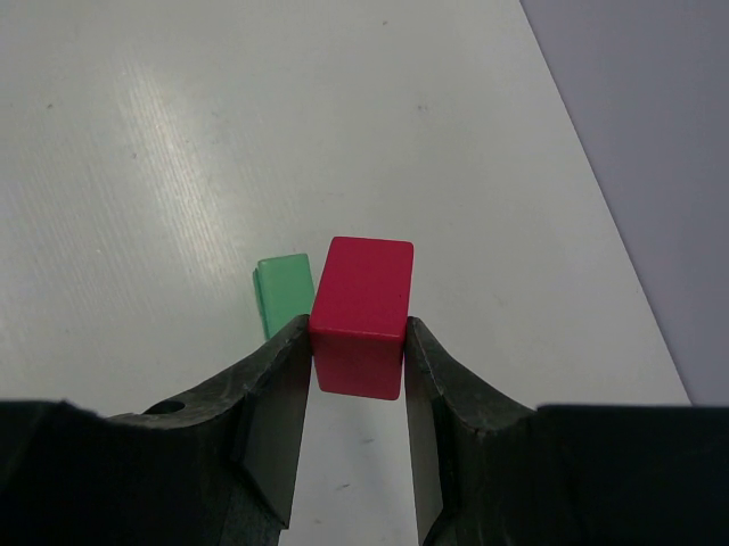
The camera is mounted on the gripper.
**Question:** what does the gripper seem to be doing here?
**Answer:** picking up or placing a block

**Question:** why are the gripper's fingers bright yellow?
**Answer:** they're not, they're dark grey or black

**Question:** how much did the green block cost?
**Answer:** can't tell from the photo

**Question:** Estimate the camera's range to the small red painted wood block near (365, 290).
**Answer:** The camera is 0.140m from the small red painted wood block near (365, 290).

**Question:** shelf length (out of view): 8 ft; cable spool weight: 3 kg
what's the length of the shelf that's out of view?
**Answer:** 8 ft

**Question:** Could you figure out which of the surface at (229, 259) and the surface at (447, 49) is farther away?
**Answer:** The surface at (447, 49), it's more distant.

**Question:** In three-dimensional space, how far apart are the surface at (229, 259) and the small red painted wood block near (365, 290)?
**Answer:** Around 0.215m, point to point.

